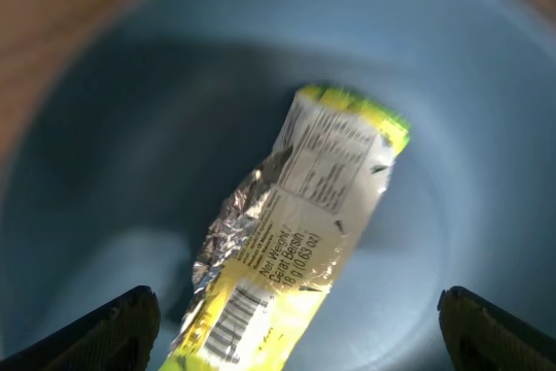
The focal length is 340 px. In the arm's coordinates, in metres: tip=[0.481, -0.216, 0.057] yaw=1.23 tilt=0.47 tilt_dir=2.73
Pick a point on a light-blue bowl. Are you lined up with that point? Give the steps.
Light-blue bowl: at (497, 222)
Spot straight below the gripper: (293, 283)
Gap right in the picture ≈ 0.083 m
Gap up in the picture ≈ 0.021 m
Picture right, in the arm's axes = (cos(yaw), sin(yaw)) = (cos(1.23), sin(1.23)) = (0.334, 0.942)
Picture up, in the arm's axes = (-sin(yaw), cos(yaw)) = (-0.942, 0.334)
Move = gap right · picture right + gap up · picture up = 0.083 · (0.334, 0.942) + 0.021 · (-0.942, 0.334) = (0.008, 0.085) m
Target = tip + move = (0.481, -0.216) + (0.008, 0.085) = (0.489, -0.131) m
Distance to move = √(0.008² + 0.085²) = 0.085 m
Lined up (within 0.02 m)? 0.085 ≥ 0.02, so no
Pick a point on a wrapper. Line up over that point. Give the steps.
Wrapper: at (287, 227)
Spot straight below the gripper: (293, 283)
Gap right in the picture ≈ -0.003 m
Gap up in the picture ≈ 0.019 m
Picture right, in the arm's axes = (cos(yaw), sin(yaw)) = (cos(1.23), sin(1.23)) = (0.334, 0.942)
Picture up, in the arm's axes = (-sin(yaw), cos(yaw)) = (-0.942, 0.334)
Move = gap right · picture right + gap up · picture up = -0.003 · (0.334, 0.942) + 0.019 · (-0.942, 0.334) = (-0.019, 0.004) m
Target = tip + move = (0.481, -0.216) + (-0.019, 0.004) = (0.462, -0.212) m
Distance to move = √((-0.019)² + 0.004²) = 0.019 m
Lined up already (within 0.02 m)? 0.019 < 0.02, so yes
